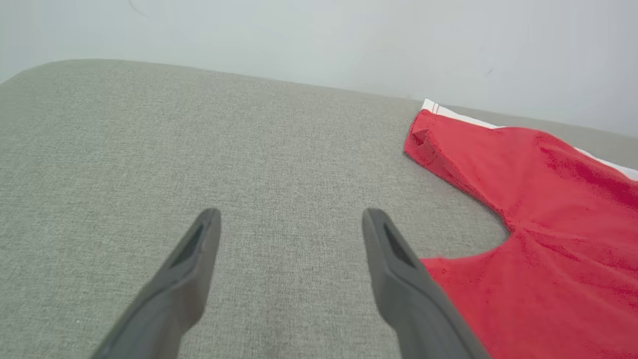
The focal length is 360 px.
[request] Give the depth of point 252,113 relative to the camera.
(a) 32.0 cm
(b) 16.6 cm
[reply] a
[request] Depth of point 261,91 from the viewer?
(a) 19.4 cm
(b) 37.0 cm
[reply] b
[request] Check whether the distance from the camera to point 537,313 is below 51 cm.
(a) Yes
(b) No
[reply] a
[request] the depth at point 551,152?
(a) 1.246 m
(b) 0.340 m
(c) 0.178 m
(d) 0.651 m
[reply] b
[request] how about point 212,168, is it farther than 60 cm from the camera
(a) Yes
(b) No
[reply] b
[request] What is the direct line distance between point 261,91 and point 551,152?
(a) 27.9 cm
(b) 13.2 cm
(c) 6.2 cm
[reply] a
